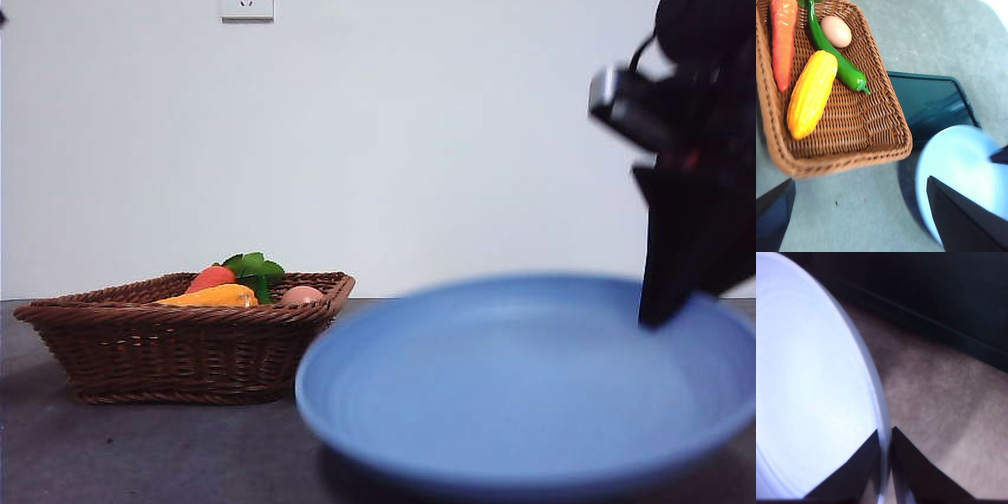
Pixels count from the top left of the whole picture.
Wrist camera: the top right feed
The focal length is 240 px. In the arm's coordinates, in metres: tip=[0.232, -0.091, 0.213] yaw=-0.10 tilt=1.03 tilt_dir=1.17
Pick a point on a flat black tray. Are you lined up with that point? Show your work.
Flat black tray: pixel (932, 105)
Where the gripper would land, going straight down: (786, 242)
Offset right in the image ≈ 0.252 m
Offset up in the image ≈ 0.279 m
Image right, in the arm's axes = (cos(yaw), sin(yaw)) = (cos(-0.10), sin(-0.10)) = (0.995, -0.100)
Image up, in the arm's axes = (-sin(yaw), cos(yaw)) = (0.100, 0.995)
Move = offset right × image right + offset up × image up = 0.252 × (0.995, -0.100) + 0.279 × (0.100, 0.995) = (0.279, 0.252) m
New position = tip + move = (0.232, -0.091) + (0.279, 0.252) = (0.511, 0.161) m
Length of the move = √(0.279² + 0.252²) = 0.376 m
Lined up (within 0.02 m)? 0.376 ≥ 0.02, so no
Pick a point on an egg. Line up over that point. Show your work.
Egg: pixel (836, 30)
Where the gripper would land, going straight down: (786, 242)
Offset right in the image ≈ 0.012 m
Offset up in the image ≈ 0.311 m
Image right, in the arm's axes = (cos(yaw), sin(yaw)) = (cos(-0.10), sin(-0.10)) = (0.995, -0.100)
Image up, in the arm's axes = (-sin(yaw), cos(yaw)) = (0.100, 0.995)
Move = offset right × image right + offset up × image up = 0.012 × (0.995, -0.100) + 0.311 × (0.100, 0.995) = (0.043, 0.308) m
New position = tip + move = (0.232, -0.091) + (0.043, 0.308) = (0.275, 0.217) m
Length of the move = √(0.043² + 0.308²) = 0.311 m
Already lined up (within 0.02 m)? 0.311 ≥ 0.02, so no
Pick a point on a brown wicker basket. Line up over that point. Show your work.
Brown wicker basket: pixel (847, 158)
Where the gripper would land, going straight down: (786, 242)
Offset right in the image ≈ 0.042 m
Offset up in the image ≈ 0.083 m
Image right, in the arm's axes = (cos(yaw), sin(yaw)) = (cos(-0.10), sin(-0.10)) = (0.995, -0.100)
Image up, in the arm's axes = (-sin(yaw), cos(yaw)) = (0.100, 0.995)
Move = offset right × image right + offset up × image up = 0.042 × (0.995, -0.100) + 0.083 × (0.100, 0.995) = (0.050, 0.078) m
New position = tip + move = (0.232, -0.091) + (0.050, 0.078) = (0.282, -0.013) m
Length of the move = √(0.050² + 0.078²) = 0.093 m
Already lined up (within 0.02 m)? 0.093 ≥ 0.02, so no
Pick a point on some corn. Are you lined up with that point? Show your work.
Corn: pixel (811, 93)
Where the gripper would land, going straight down: (786, 242)
Offset right in the image ≈ -0.011 m, ignoring height (the point only appears right of the landing spot because of the viewpoint)
Offset up in the image ≈ 0.163 m
Image right, in the arm's axes = (cos(yaw), sin(yaw)) = (cos(-0.10), sin(-0.10)) = (0.995, -0.100)
Image up, in the arm's axes = (-sin(yaw), cos(yaw)) = (0.100, 0.995)
Move = offset right × image right + offset up × image up = -0.011 × (0.995, -0.100) + 0.163 × (0.100, 0.995) = (0.005, 0.163) m
New position = tip + move = (0.232, -0.091) + (0.005, 0.163) = (0.237, 0.072) m
Length of the move = √(0.005² + 0.163²) = 0.163 m
Lined up (within 0.02 m)? 0.163 ≥ 0.02, so no
